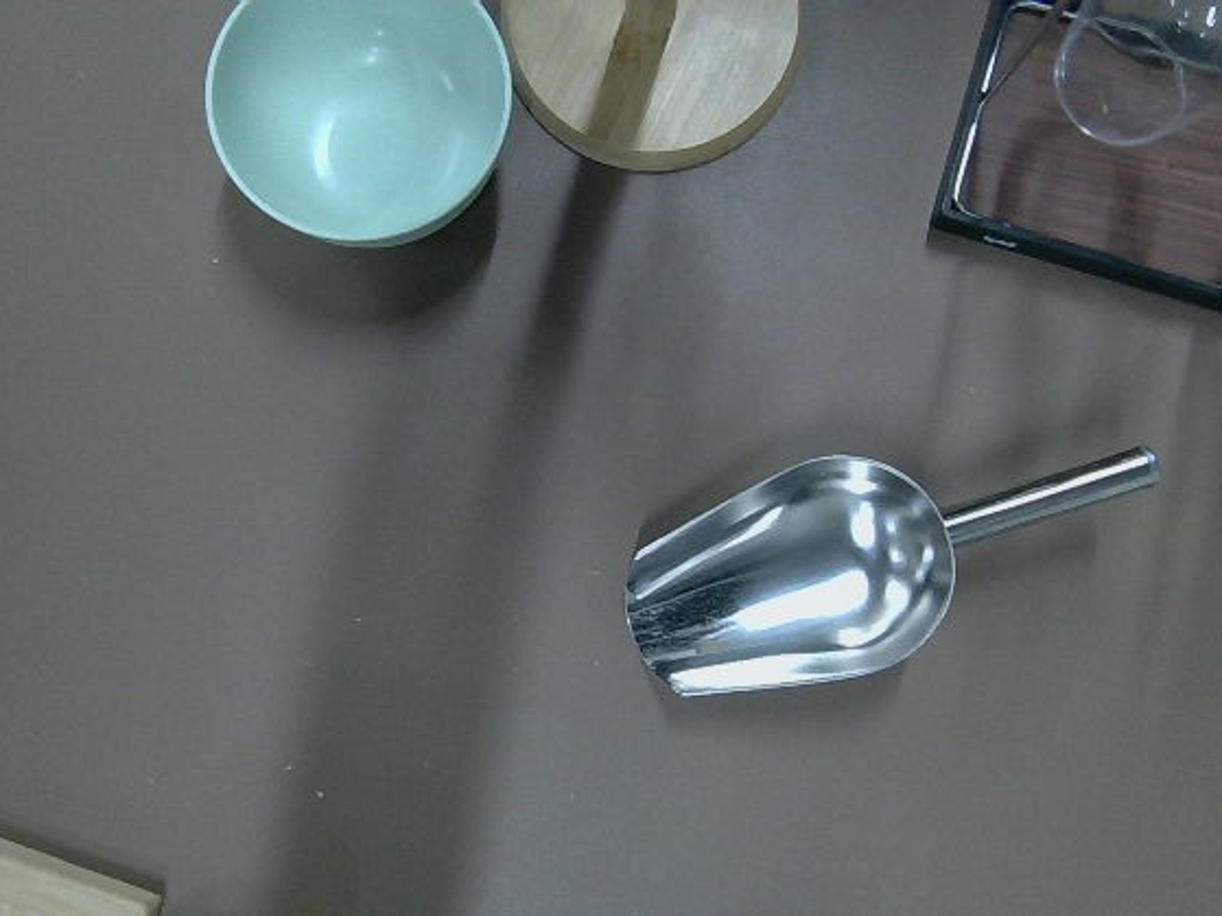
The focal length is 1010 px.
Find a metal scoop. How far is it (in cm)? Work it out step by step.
Position in the image: (816, 578)
Edges: (879, 465), (913, 652)
Apparent span = √((913 - 879)² + (652 - 465)²) = 190 px
Physical span ≈ 8.4 cm
Depth = focal length × physical span / apparent span = 1010 × 8.4 / 190 = 44.7 cm
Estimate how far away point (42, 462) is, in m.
0.485
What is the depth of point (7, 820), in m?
0.471
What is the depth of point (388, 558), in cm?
48.3
